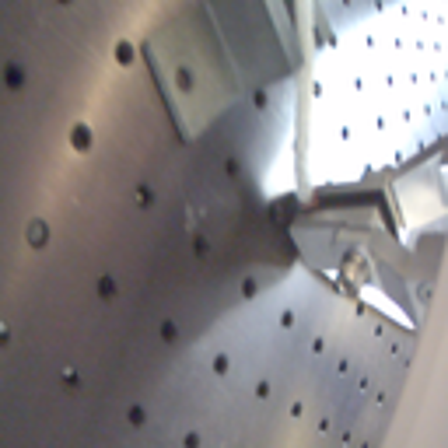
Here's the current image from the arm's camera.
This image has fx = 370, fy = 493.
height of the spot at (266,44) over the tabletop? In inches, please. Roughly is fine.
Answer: 1 inch
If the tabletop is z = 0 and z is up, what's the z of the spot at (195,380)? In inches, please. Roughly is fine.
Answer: 0 inches
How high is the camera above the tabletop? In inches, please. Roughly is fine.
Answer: 4 inches
